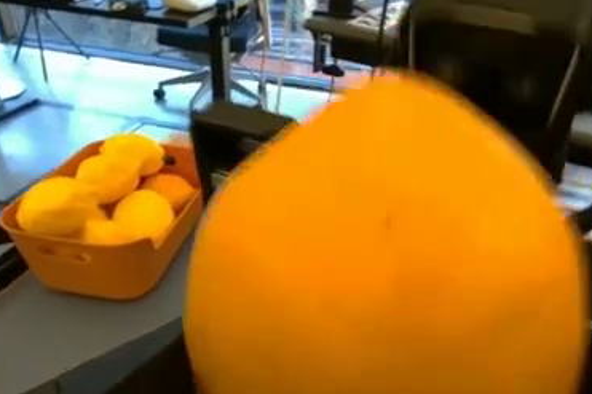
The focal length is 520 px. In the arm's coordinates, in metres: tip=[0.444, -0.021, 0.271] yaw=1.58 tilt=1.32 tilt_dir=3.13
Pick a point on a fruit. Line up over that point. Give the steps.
Fruit: pixel (386, 307)
Spot straight below the gripper: (387, 344)
Gap right in the picture ≈ -0.006 m
Gap up in the picture ≈ -0.027 m (as if seen from straight overhead; perspective puts the point's pixel above the landing spot)
Picture right, in the arm's axes = (cos(yaw), sin(yaw)) = (cos(1.58), sin(1.58)) = (-0.009, 1.000)
Picture up, in the arm's axes = (-sin(yaw), cos(yaw)) = (-1.000, -0.009)
Move = gap right × picture right + gap up × picture up = -0.006 × (-0.009, 1.000) + (-0.027) × (-1.000, -0.009) = (0.027, -0.006) m
Goal = tip + move = (0.444, -0.021) + (0.027, -0.006) = (0.471, -0.027) m
Distance to move = √(0.027² + (-0.006)²) = 0.028 m
Already lined up (within 0.02 m)? 0.028 ≥ 0.02, so no
